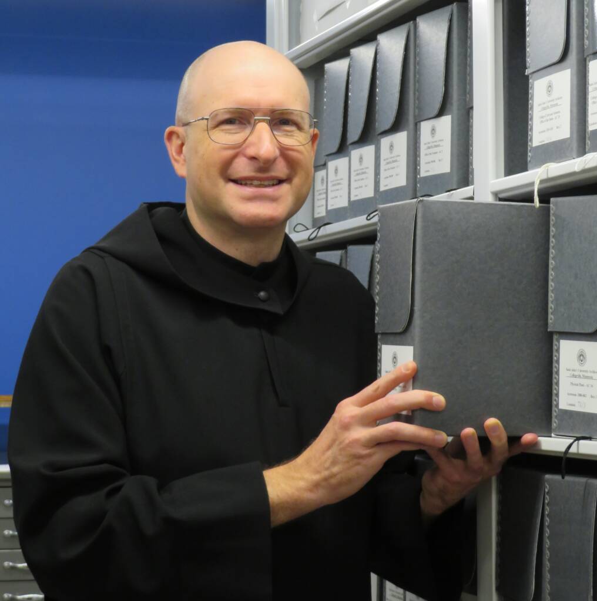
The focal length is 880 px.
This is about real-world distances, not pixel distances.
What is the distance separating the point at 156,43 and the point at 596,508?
8.07ft

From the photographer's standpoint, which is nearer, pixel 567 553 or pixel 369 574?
pixel 567 553

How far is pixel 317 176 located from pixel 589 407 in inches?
38.1

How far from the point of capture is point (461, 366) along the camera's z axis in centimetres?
115

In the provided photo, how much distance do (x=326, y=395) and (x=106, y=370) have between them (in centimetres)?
36

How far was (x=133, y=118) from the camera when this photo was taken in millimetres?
3055

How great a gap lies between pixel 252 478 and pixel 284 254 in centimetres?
47

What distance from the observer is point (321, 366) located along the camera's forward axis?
143 centimetres

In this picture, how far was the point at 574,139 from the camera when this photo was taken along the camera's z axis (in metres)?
1.22

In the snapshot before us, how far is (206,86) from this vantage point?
139cm

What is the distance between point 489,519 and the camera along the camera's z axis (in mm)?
1334

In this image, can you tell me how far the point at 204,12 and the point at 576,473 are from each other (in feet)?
7.74

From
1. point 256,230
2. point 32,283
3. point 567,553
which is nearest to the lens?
point 567,553

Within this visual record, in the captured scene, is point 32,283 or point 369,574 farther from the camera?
point 32,283

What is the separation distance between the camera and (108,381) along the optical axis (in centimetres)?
124

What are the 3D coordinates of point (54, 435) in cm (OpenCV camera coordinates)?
(-33, 19, 120)

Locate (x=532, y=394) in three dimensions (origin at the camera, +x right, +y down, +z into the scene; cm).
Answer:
(32, 13, 121)

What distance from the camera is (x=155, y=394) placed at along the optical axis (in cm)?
127

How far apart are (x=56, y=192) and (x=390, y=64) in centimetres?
168

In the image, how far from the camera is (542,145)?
1.28 meters

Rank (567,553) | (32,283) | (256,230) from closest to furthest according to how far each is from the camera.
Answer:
(567,553) → (256,230) → (32,283)

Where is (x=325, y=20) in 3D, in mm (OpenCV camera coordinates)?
(61, -623, 1952)

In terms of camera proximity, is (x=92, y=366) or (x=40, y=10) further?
(x=40, y=10)
